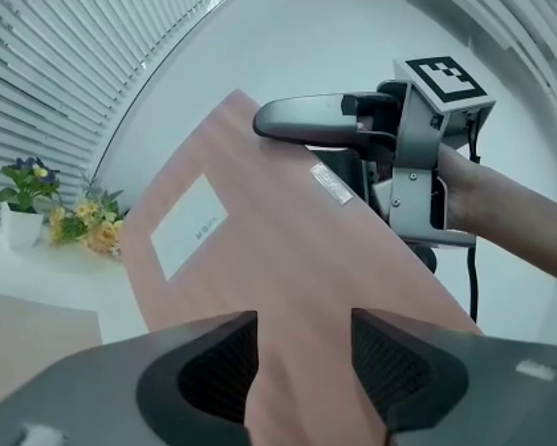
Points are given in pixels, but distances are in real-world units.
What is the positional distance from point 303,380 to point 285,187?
128 mm

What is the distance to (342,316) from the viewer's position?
111mm

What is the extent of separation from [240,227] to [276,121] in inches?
3.15

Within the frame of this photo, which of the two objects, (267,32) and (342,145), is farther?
(267,32)

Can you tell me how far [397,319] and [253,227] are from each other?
10.5 cm

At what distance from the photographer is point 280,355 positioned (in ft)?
0.398

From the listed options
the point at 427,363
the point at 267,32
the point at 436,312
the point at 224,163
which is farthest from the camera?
the point at 267,32

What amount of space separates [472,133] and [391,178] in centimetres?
9.4

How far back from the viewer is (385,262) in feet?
0.340

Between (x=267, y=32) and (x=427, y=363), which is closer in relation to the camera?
(x=427, y=363)

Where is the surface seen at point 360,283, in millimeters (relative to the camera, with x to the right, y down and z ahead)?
(47, 36, 108)

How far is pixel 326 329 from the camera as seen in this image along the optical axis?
0.114 meters

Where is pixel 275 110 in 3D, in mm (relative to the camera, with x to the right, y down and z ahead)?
(-4, -80, 131)

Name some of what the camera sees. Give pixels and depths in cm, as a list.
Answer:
- box (272, 259): 13.4 cm

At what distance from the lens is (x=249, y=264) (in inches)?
5.53

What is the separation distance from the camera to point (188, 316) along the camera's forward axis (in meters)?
0.157

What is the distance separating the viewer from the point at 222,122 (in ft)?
0.582

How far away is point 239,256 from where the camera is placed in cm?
14.5
